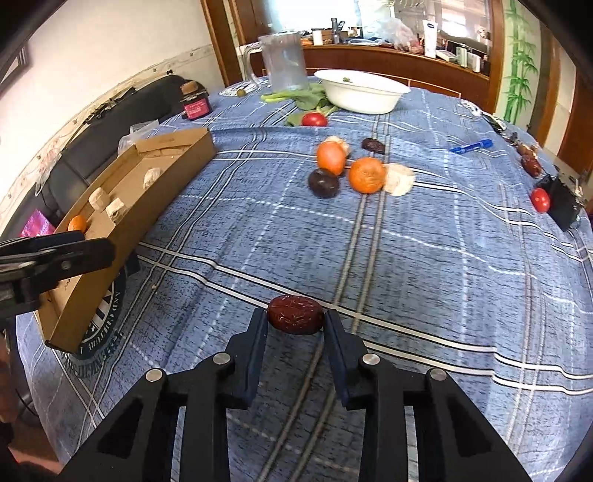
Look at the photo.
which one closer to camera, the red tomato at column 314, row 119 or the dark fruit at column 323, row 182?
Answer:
Looks like the dark fruit.
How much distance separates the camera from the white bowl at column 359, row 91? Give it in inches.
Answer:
Roughly 10 in.
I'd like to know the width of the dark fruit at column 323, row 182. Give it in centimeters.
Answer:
I'd say 3 cm.
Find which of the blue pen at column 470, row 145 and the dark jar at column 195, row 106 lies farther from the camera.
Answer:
The dark jar is further away.
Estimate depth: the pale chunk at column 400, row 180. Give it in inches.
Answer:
Close to 7 in.
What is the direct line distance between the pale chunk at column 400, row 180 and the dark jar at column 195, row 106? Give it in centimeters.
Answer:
44 cm
